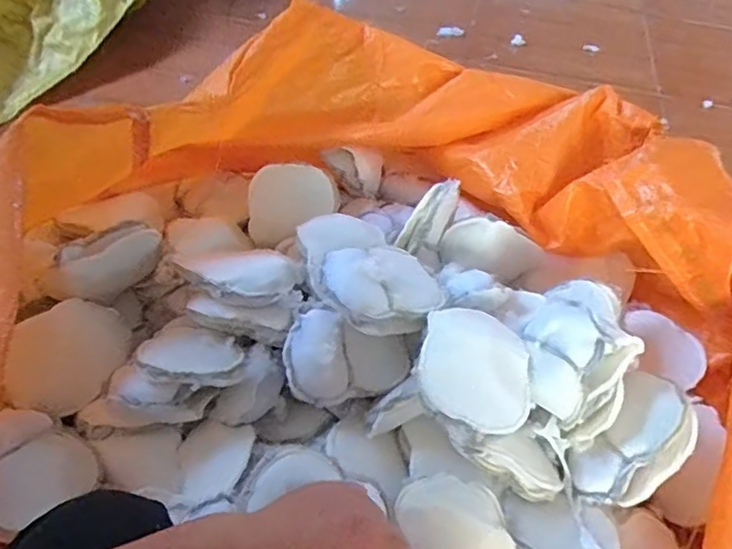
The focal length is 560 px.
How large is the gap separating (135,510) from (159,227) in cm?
59.1

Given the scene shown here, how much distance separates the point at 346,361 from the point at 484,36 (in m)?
1.439

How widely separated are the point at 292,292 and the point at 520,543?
41.2cm

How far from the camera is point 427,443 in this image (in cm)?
75.2

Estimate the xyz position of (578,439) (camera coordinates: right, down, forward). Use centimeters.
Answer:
(27.4, 21.3, 74.1)

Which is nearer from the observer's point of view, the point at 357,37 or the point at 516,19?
the point at 357,37

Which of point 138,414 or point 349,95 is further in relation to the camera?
point 349,95

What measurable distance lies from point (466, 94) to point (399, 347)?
52.9 centimetres

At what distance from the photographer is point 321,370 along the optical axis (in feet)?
2.365

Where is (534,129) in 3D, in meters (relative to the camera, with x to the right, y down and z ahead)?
(0.284, -0.245, 0.945)

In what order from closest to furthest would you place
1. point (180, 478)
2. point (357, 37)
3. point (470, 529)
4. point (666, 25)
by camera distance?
1. point (470, 529)
2. point (180, 478)
3. point (357, 37)
4. point (666, 25)

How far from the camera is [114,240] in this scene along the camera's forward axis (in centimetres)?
79.4

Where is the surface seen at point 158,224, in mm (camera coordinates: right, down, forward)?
(-361, -87, 955)

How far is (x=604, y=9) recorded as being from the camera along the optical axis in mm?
2013

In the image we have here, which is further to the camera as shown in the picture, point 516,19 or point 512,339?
point 516,19

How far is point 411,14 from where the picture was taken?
1955 millimetres

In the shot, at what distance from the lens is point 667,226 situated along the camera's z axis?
0.785 metres

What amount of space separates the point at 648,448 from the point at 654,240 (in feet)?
0.950

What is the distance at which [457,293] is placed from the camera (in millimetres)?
806

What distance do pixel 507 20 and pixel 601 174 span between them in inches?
50.44

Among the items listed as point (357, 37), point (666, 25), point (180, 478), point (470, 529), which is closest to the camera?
point (470, 529)

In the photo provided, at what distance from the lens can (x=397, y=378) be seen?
0.791 m

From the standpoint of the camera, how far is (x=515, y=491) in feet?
2.368
